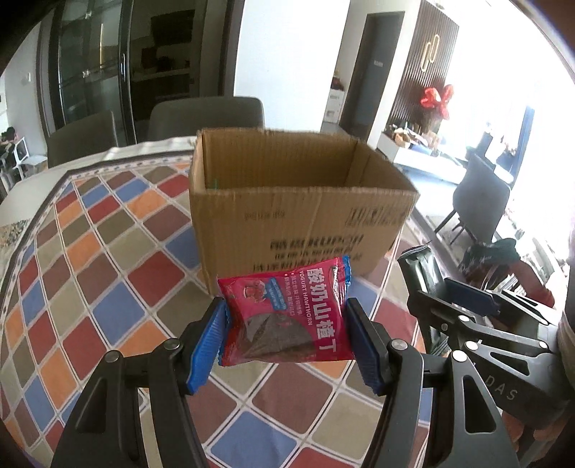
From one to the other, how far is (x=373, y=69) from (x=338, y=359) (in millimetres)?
3456

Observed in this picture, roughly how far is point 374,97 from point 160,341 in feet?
10.760

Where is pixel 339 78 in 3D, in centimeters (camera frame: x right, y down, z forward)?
(90.6, -275.1, 281.7)

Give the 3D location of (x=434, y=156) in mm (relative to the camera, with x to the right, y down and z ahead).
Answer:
(1795, -1059, 2052)

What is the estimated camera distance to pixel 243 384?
0.640ft

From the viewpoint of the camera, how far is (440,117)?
5.875ft

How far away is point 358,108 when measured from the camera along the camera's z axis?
2.752 metres

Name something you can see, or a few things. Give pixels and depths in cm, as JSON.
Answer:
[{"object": "red pack", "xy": [288, 313], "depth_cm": 10.9}]

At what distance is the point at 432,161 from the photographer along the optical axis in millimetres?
2068

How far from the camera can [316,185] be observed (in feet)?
1.110

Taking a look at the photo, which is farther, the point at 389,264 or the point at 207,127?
the point at 207,127

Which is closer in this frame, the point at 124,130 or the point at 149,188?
the point at 149,188

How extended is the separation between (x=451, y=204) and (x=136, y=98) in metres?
4.468

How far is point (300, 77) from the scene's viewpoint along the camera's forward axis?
105.0 centimetres

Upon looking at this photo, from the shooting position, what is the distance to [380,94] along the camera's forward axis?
2181 mm

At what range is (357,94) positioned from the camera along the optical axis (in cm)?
269.9

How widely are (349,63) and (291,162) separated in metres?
3.574

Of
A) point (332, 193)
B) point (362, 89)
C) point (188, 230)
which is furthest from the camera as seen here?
point (362, 89)
